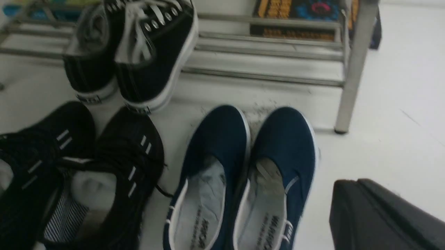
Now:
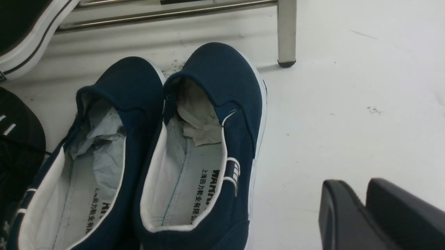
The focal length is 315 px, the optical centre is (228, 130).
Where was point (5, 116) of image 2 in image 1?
[145, 137]
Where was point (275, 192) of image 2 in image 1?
[309, 237]
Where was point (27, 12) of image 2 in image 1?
[168, 68]
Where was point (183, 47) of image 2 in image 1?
[263, 91]
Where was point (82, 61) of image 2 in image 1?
[186, 86]
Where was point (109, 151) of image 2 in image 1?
[210, 183]
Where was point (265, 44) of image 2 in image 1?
[328, 106]
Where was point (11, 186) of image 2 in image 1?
[146, 189]
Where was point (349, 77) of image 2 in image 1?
[386, 158]
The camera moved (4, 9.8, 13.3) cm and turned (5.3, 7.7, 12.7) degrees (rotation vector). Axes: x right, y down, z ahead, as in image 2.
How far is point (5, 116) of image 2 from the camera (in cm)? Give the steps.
In image 1: (145, 137)
Lens distortion: small
Corrected for the turn = (145, 137) rotated by (-5.3, -7.7, -12.7) degrees = (104, 191)
Parallax in x = 104 − 5 = 99 px
Pixels from centre = 104 − 228 = -124 px
Depth = (focal length × move right − pixels from centre × move ahead) ÷ parallax = (315 × 4 − (-124) × 13.3) ÷ 99 = (1260 − (-1649.2)) ÷ 99 = 2909.2 ÷ 99 = 29.4 cm
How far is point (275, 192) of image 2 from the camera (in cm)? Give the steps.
In image 1: (309, 237)
Lens distortion: small
Corrected for the turn = (309, 237) rotated by (-5.3, -7.7, -12.7) degrees = (292, 250)
Parallax in y = 250 − 192 = 58 px
Pixels from centre = 250 − 130 = 120 px
Depth = (focal length × move down − pixels from centre × move ahead) ÷ parallax = (315 × 9.8 − 120 × 13.3) ÷ 58 = (3087 − 1596) ÷ 58 = 1491 ÷ 58 = 25.7 cm
